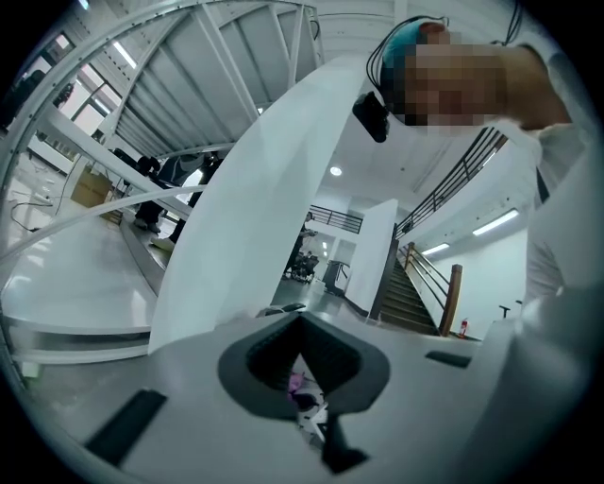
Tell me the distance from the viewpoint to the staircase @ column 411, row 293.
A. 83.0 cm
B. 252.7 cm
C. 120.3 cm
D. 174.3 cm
B. 252.7 cm
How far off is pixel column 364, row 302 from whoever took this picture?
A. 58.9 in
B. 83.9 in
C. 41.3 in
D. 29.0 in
B. 83.9 in
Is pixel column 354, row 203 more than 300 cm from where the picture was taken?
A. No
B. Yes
B. Yes
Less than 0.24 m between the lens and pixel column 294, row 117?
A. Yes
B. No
B. No
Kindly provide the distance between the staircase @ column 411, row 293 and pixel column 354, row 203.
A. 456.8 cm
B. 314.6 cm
A. 456.8 cm
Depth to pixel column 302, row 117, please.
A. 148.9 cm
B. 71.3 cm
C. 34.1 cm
C. 34.1 cm
